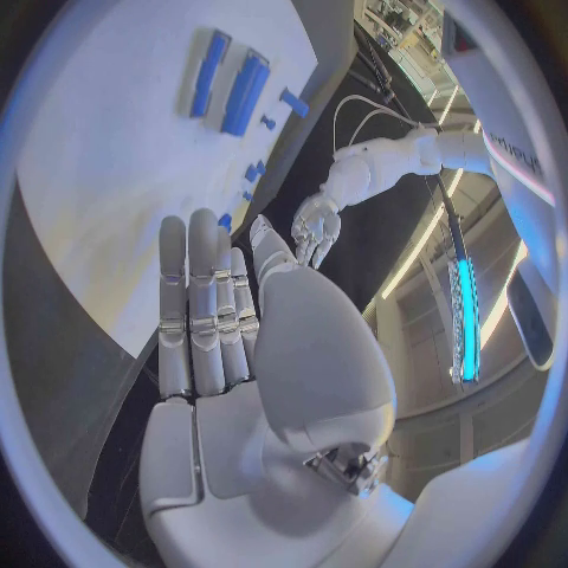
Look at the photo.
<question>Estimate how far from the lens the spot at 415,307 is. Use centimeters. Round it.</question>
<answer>The camera is 226 cm from the spot at 415,307.</answer>
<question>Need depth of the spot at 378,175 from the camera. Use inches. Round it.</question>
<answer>Depth: 12 in.</answer>
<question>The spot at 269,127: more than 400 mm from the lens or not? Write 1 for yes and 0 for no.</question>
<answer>0</answer>
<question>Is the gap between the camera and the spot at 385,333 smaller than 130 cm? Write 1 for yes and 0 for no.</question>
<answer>0</answer>
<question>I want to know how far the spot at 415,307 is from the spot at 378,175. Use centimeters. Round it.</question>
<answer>approx 306 cm</answer>
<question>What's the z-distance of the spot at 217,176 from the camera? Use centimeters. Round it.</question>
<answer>The depth is 19 cm.</answer>
